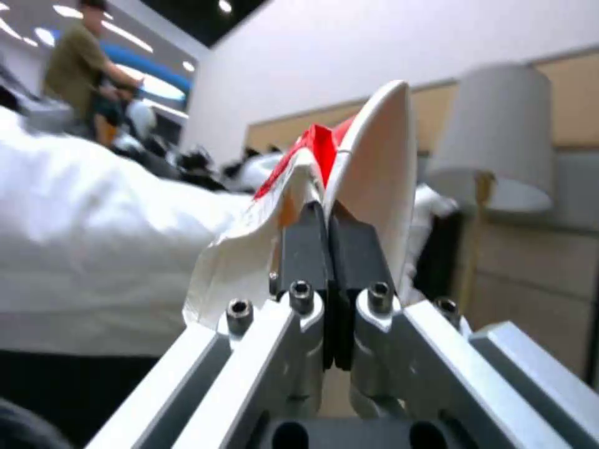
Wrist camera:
**As seen in the photo, which lies farther from the camera: the surface at x=123, y=323 or the surface at x=453, y=146?
[1] the surface at x=123, y=323
[2] the surface at x=453, y=146**
2

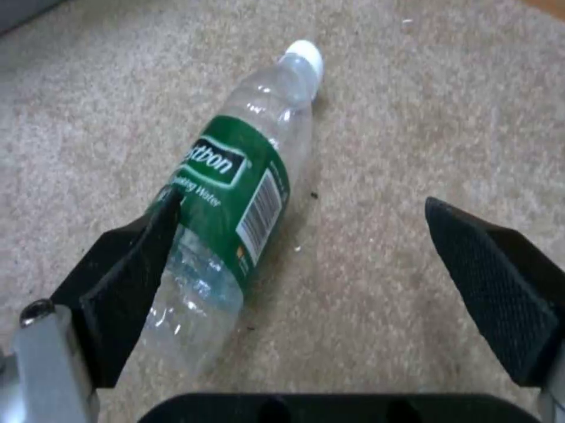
**As seen in the photo, which lies farther from the camera: the surface at x=392, y=292 or the surface at x=120, y=258?
[1] the surface at x=120, y=258
[2] the surface at x=392, y=292**
2

